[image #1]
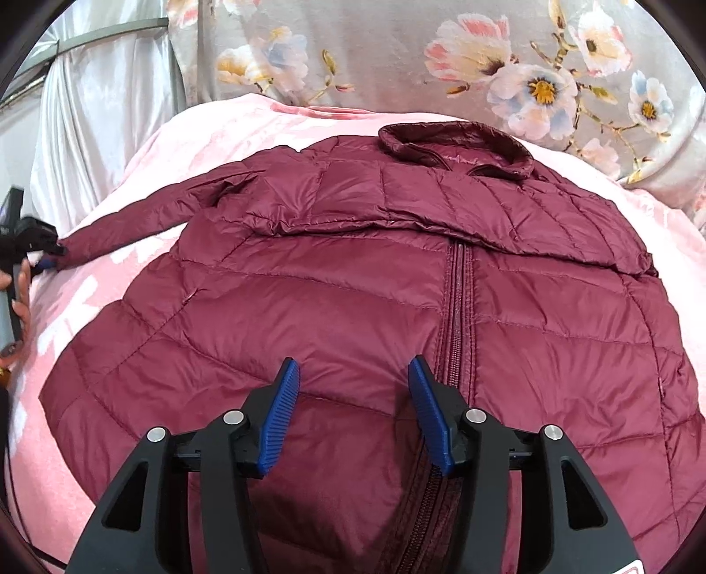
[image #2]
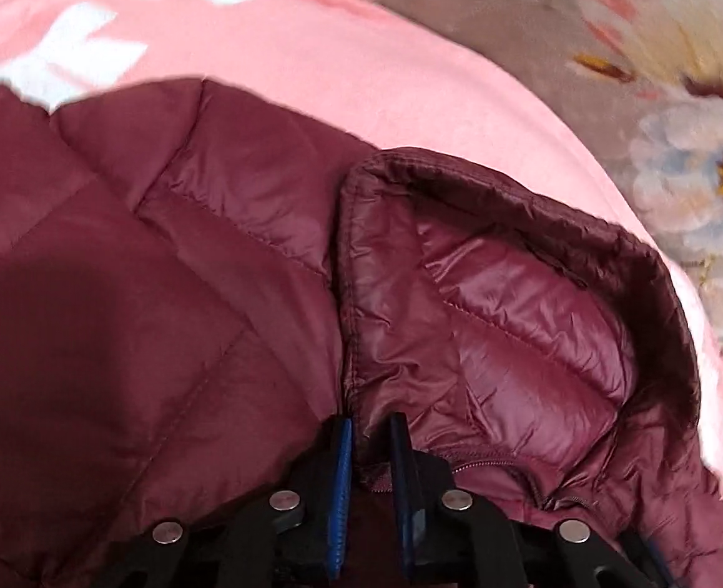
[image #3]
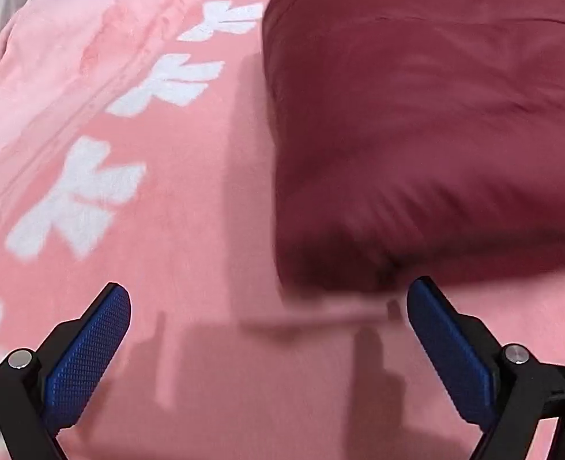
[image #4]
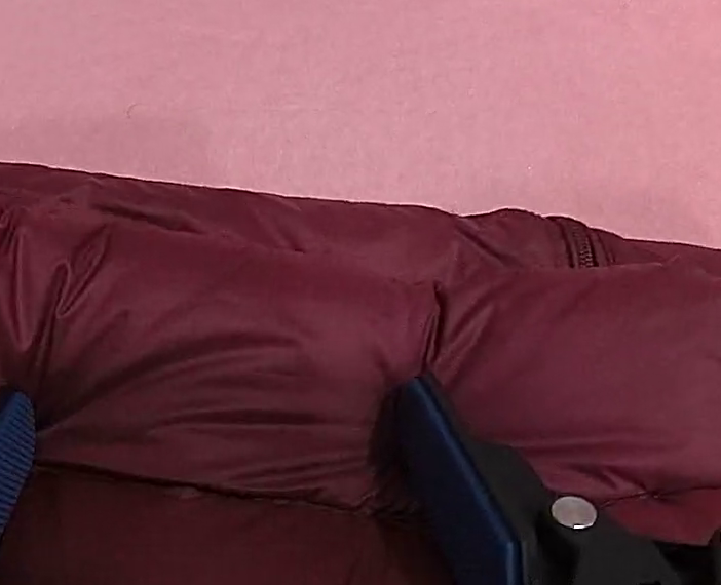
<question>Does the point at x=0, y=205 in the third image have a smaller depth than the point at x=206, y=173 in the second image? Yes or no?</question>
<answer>no</answer>
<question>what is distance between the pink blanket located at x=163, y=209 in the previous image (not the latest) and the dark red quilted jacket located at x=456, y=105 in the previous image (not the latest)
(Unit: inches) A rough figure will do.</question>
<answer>6 inches</answer>
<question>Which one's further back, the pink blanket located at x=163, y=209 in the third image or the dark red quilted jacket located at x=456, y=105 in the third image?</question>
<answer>the pink blanket</answer>
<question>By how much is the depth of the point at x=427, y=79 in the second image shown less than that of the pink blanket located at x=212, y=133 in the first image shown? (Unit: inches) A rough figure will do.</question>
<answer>9 inches</answer>
